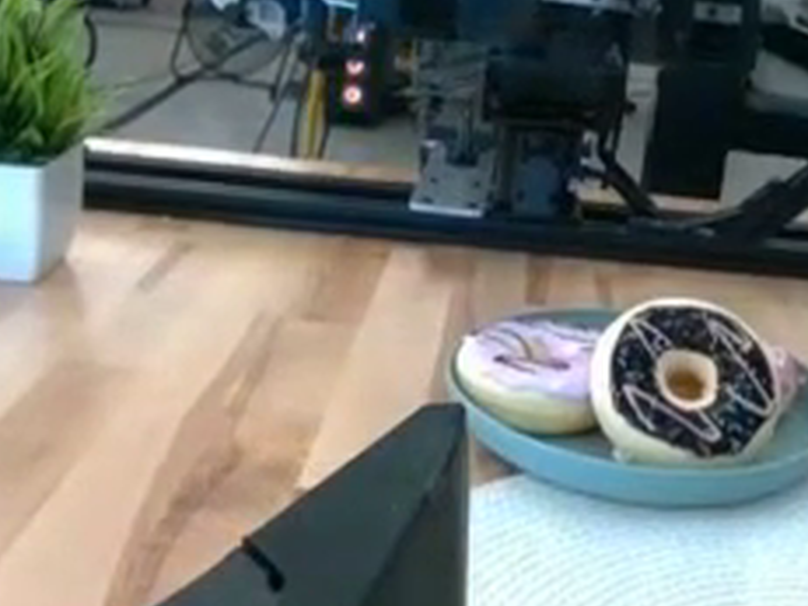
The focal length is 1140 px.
**Question:** How far does the teal plate near [571, 460] lie from the point of view of this shot? No need to be exact. Reply in plain English.
**Answer:** The teal plate near [571, 460] has a depth from the camera of 17 inches.

**Question:** Could you tell me the width of the lilac-white donut near [526, 359]? No need to be exact. Reply in plain English.
**Answer:** The real-world width of the lilac-white donut near [526, 359] is close to 2 inches.

**Question:** So how far is the lilac-white donut near [526, 359] from the teal plate near [571, 460]? No need to be exact. Reply in plain English.
**Answer:** The direct distance between the lilac-white donut near [526, 359] and the teal plate near [571, 460] works out to 2 inches.

**Question:** What's the distance from my viewpoint to the lilac-white donut near [526, 359]? No need to be exact. Reply in plain English.
**Answer:** From where the picture was taken, the lilac-white donut near [526, 359] is about 19 inches away.

